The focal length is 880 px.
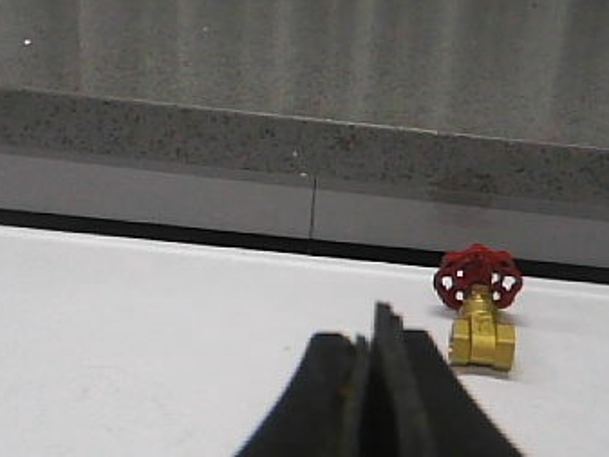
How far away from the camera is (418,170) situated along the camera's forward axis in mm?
566

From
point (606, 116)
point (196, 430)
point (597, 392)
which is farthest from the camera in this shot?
point (606, 116)

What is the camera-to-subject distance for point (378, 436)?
0.114 meters

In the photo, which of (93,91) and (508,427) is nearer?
(508,427)

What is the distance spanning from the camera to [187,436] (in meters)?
0.426

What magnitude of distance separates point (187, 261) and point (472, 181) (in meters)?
0.193

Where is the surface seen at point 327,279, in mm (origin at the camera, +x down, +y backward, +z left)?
(33, -573, -15)

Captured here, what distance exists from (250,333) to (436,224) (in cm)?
15.8

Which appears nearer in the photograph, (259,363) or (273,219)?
(259,363)

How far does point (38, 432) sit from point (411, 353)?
1.138 feet

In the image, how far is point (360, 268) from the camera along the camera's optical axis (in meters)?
0.589

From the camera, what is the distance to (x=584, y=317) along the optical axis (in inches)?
21.53

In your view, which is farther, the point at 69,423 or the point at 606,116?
the point at 606,116

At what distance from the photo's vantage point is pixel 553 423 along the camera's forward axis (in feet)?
1.468

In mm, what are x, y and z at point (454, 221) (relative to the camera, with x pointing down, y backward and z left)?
(-5, -591, -101)

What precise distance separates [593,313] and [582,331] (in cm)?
2.5

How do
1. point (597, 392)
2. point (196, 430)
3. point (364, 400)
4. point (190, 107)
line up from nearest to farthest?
point (364, 400) < point (196, 430) < point (597, 392) < point (190, 107)

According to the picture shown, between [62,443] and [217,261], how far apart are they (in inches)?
7.60

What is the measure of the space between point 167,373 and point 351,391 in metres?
0.377

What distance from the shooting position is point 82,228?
623mm

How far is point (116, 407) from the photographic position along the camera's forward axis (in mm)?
444

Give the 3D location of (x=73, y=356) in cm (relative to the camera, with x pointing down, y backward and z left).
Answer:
(6.7, -48.0, 12.0)

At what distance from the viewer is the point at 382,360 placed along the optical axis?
114 millimetres
